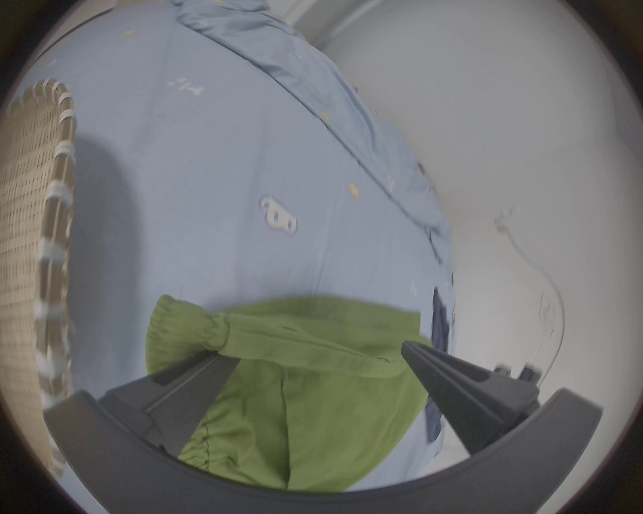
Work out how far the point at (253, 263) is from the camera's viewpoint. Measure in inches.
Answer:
6.3 inches.
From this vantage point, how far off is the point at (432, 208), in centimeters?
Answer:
60.2 centimeters.
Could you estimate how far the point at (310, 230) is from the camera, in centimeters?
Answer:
22.0 centimeters.
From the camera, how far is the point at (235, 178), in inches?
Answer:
6.4 inches.
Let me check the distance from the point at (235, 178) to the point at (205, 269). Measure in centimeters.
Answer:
10.0 centimeters.
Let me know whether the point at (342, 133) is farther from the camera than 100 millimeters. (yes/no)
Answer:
Yes.
